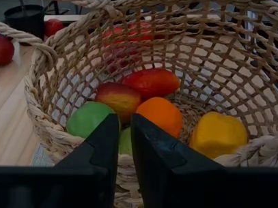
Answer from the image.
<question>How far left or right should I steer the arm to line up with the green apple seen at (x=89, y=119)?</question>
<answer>Left: 3.5 cm.</answer>
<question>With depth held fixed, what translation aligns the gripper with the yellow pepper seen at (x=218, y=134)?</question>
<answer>Right: 13.5 cm; down: 10.1 cm.</answer>
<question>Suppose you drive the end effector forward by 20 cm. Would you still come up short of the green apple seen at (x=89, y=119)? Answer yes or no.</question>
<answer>No.</answer>
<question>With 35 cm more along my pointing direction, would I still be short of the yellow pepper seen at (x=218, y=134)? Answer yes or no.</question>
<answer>No.</answer>
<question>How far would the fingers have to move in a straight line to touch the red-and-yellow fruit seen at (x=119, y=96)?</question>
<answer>21.5 cm.</answer>
